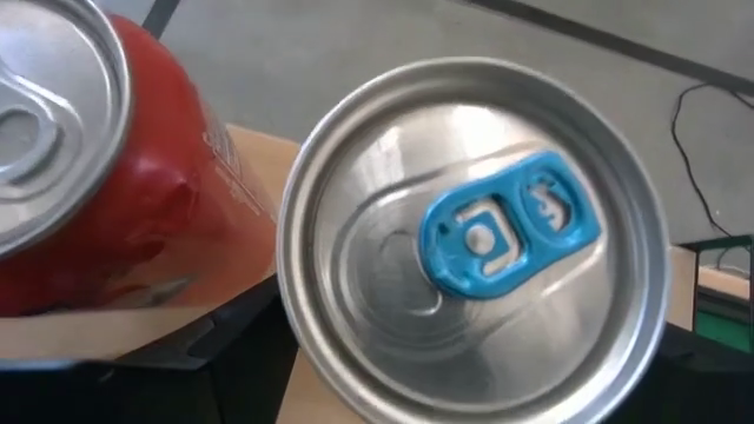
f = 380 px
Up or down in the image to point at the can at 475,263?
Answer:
up
